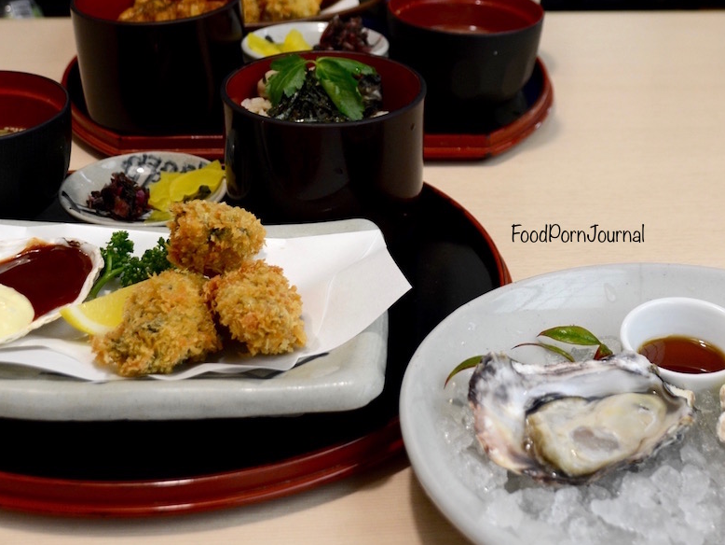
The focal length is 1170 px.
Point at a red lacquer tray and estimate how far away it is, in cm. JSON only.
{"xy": [142, 446], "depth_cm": 55.5}
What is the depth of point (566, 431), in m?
0.543
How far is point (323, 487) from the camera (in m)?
0.558
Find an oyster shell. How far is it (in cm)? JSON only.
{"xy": [573, 414], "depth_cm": 55.4}
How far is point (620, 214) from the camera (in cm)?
80.1
